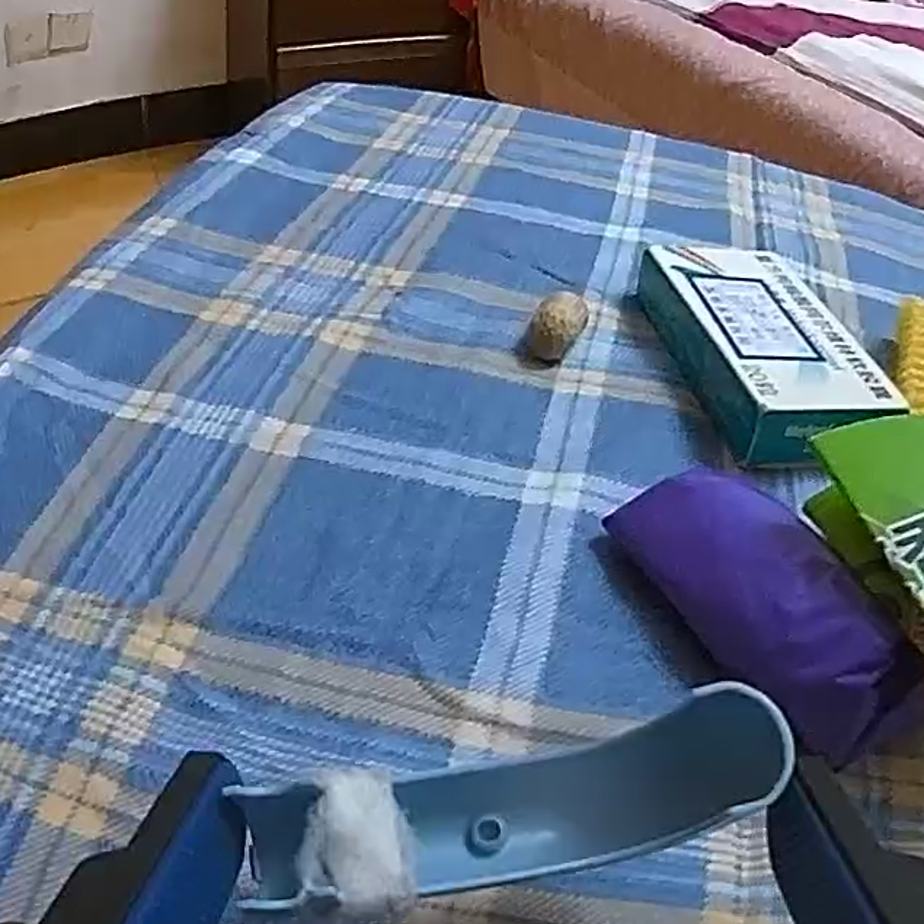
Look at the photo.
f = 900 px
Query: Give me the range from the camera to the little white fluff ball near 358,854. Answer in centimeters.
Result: 10.5cm, roughly.
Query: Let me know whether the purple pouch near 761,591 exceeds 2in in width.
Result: no
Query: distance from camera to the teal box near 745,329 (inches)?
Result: About 9.5in from the camera.
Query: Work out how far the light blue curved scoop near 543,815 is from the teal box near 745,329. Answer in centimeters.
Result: I get 16.6cm.
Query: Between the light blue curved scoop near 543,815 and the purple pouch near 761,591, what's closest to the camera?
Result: The light blue curved scoop is the nearer one.
